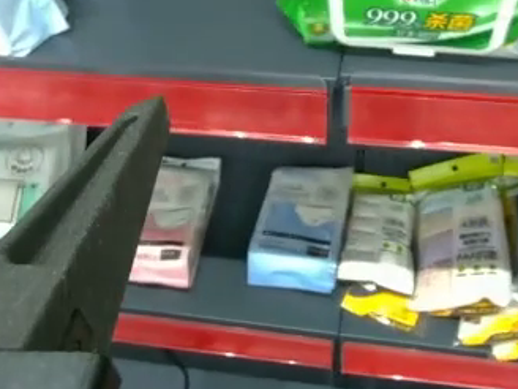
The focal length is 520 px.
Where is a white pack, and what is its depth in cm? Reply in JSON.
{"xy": [465, 274], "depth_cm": 62.8}
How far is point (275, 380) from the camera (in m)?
0.93
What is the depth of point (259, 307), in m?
0.68
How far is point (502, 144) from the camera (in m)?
0.35
